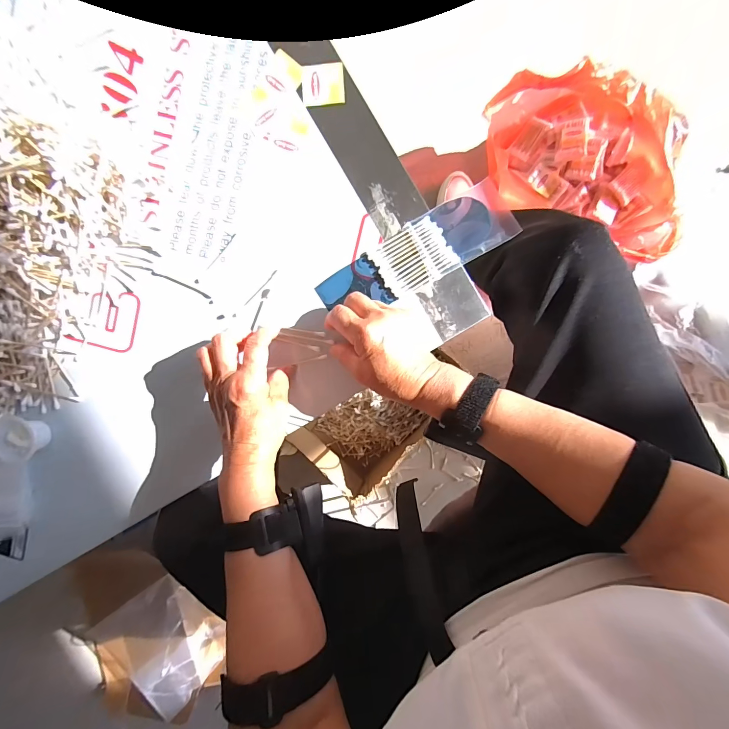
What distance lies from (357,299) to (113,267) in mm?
283

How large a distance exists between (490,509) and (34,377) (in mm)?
524

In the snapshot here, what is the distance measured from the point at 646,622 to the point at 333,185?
16.04 inches

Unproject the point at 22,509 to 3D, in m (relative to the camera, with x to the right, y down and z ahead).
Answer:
(-0.409, 0.174, 0.409)

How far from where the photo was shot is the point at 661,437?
30.2 centimetres

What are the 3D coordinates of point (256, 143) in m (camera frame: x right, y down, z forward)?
(-0.116, -0.238, 0.367)

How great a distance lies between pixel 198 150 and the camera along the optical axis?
0.37m

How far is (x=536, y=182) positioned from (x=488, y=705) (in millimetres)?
800

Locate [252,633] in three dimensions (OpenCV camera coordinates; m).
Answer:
(-0.085, 0.203, 0.258)

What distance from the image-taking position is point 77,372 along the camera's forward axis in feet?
1.30

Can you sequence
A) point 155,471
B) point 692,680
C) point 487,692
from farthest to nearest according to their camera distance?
point 155,471 > point 487,692 > point 692,680

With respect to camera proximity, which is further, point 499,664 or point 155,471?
point 155,471

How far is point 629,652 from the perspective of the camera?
146mm

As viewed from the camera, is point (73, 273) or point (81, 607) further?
point (81, 607)

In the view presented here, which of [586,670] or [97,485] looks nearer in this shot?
[586,670]

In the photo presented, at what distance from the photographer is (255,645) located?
0.830 feet

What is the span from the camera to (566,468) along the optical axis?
247 mm

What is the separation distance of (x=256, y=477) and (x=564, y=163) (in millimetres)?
784

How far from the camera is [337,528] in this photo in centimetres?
42.8

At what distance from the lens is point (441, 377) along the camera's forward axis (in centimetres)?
30.8

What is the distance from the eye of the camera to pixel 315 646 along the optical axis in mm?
269

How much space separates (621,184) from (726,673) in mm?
802

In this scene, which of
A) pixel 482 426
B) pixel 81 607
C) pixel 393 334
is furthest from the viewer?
pixel 81 607
